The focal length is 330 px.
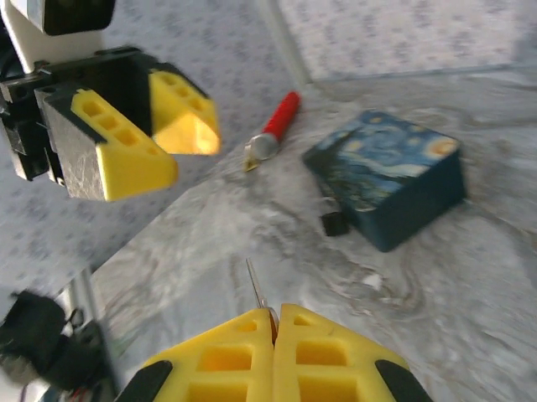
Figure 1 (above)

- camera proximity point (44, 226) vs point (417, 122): Point (417, 122)
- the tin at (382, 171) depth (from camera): 35.9 centimeters
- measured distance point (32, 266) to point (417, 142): 73.8 centimeters
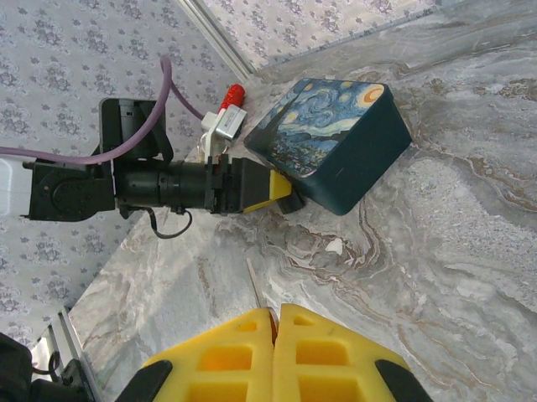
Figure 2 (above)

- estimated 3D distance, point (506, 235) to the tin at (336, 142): 16.0 centimeters
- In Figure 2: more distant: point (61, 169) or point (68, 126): Point (68, 126)
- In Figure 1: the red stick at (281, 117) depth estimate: 71.8 centimeters
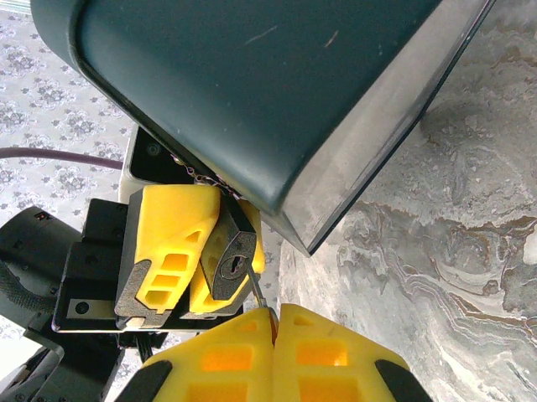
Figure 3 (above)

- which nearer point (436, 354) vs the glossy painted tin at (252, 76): The glossy painted tin at (252, 76)
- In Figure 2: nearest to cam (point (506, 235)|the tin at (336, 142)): Point (506, 235)
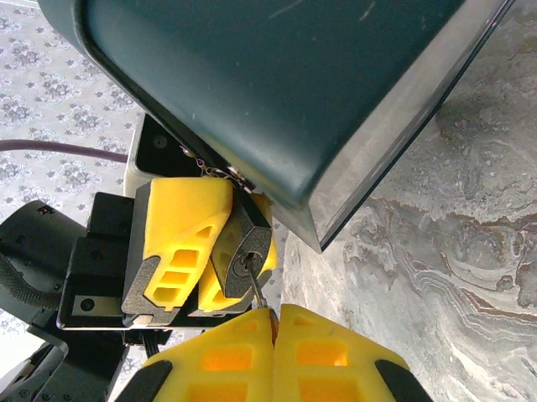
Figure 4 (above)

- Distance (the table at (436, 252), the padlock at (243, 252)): 14.3 centimeters
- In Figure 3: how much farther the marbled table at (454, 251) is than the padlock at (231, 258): 6.3 centimeters
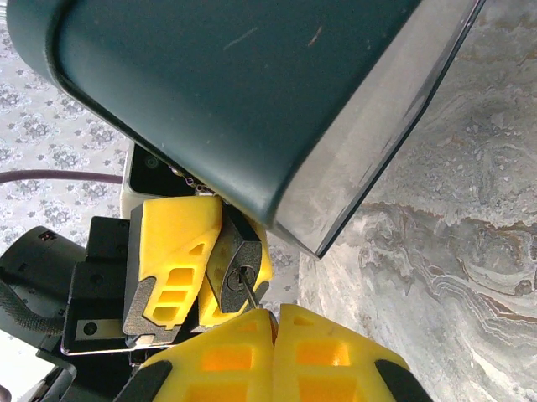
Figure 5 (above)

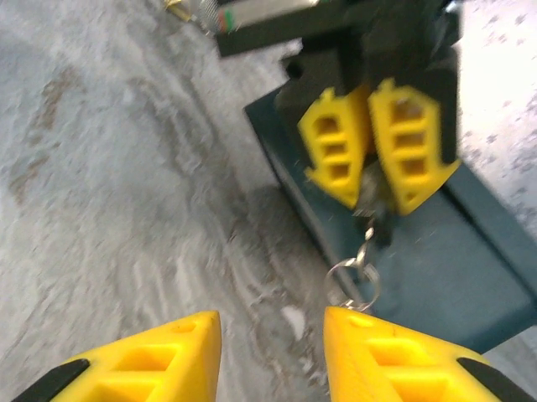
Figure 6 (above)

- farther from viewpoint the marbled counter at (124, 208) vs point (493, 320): The marbled counter at (124, 208)
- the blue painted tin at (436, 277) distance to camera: 14.2 centimeters
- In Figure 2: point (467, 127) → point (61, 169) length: 39.6 centimeters
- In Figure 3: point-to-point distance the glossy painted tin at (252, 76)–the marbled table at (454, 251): 16.6 centimeters
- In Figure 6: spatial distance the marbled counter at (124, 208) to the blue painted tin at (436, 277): 16.0 centimeters
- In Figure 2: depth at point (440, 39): 44.4 centimeters
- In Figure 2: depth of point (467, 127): 32.8 centimeters
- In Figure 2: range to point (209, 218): 53.3 centimeters
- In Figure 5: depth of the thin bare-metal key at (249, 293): 11.6 centimeters
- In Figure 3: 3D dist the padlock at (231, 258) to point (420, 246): 14.4 centimeters
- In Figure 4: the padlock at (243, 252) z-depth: 10.9 centimeters
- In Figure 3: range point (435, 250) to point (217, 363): 16.2 centimeters
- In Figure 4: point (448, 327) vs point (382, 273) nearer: Point (448, 327)
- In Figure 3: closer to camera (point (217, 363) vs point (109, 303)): Point (217, 363)
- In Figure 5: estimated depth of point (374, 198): 31.7 centimeters
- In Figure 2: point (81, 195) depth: 31.5 centimeters
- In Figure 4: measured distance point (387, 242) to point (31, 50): 76.0 centimeters
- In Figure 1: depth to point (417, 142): 36.4 centimeters
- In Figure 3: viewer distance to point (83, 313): 14.7 centimeters
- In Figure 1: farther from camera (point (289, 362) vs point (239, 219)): Point (239, 219)
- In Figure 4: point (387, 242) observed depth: 25.7 centimeters
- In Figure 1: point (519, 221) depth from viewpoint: 32.1 centimeters
